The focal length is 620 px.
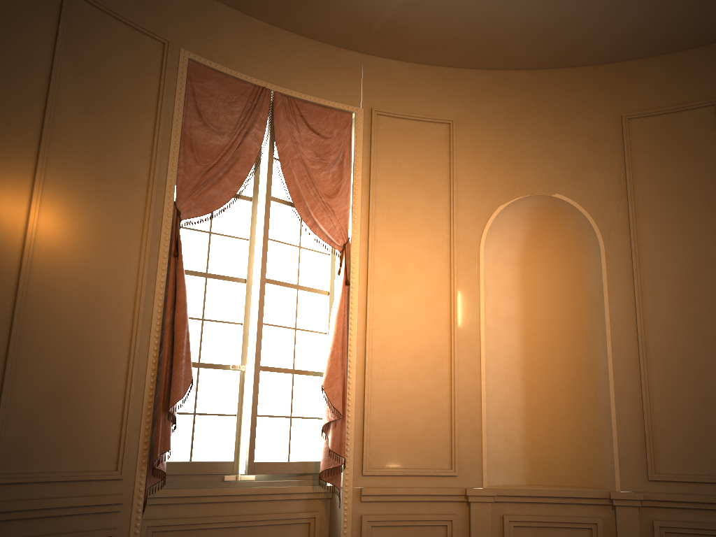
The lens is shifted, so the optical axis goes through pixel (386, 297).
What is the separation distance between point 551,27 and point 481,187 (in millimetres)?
1286

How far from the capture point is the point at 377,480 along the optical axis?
171 inches

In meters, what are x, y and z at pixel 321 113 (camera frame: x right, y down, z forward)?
(-0.51, -1.42, 4.79)

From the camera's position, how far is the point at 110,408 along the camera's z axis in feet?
11.5

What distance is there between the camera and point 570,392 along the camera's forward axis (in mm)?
4954

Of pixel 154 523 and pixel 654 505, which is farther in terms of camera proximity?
pixel 654 505

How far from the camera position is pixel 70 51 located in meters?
3.60

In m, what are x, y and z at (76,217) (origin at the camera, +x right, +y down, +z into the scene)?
(-1.76, -0.45, 3.51)

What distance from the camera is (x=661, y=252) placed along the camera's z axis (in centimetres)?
465

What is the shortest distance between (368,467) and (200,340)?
4.78ft

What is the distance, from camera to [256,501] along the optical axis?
13.7 feet

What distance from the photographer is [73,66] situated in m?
3.60

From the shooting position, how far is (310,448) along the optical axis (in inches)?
175

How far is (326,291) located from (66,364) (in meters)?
1.92

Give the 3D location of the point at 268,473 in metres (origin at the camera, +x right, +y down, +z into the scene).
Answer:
(-0.79, 1.18, 4.16)

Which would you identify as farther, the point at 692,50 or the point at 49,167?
the point at 692,50

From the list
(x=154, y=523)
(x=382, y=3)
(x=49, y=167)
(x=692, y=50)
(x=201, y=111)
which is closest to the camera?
(x=49, y=167)

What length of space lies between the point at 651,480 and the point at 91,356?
372 cm

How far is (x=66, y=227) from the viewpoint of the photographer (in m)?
3.46

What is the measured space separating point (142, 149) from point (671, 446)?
4068 millimetres

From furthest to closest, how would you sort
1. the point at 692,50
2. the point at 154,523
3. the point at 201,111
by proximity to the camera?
the point at 692,50
the point at 201,111
the point at 154,523

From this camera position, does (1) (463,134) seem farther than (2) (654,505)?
Yes

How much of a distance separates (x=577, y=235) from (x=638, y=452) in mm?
1753
